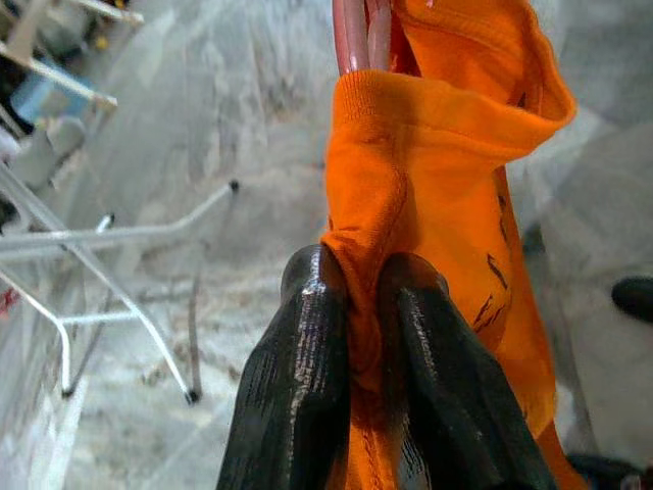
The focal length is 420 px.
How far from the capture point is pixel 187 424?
92.6cm

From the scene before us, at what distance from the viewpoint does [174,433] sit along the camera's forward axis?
92.9cm

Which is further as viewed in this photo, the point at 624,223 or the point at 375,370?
the point at 624,223

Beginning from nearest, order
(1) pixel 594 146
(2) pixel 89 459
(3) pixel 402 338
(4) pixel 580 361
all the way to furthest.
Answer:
1. (3) pixel 402 338
2. (4) pixel 580 361
3. (1) pixel 594 146
4. (2) pixel 89 459

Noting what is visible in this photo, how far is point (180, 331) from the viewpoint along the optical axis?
3.401 feet

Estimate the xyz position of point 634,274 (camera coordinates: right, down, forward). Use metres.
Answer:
(0.502, 0.051, 0.680)

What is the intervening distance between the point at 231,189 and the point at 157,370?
19.68 inches

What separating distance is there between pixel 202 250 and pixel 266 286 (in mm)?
249

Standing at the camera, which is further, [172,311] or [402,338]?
[172,311]

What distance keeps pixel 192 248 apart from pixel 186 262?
0.042m

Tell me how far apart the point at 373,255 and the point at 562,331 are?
731 millimetres

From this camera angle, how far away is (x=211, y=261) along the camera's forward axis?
1078mm

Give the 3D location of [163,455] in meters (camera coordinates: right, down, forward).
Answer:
(-0.379, 0.479, 0.920)

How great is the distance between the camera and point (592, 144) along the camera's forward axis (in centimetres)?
81.7

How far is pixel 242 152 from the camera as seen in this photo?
1.185 m

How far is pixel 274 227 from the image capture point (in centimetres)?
102.9

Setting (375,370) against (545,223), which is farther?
(545,223)

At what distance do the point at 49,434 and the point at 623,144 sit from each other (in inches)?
60.36

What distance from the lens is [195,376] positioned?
37.93 inches

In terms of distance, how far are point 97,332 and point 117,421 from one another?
279 mm

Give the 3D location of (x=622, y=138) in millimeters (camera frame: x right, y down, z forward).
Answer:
(571, -205, 803)

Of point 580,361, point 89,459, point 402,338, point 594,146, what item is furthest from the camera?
point 89,459

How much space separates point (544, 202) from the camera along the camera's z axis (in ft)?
2.616
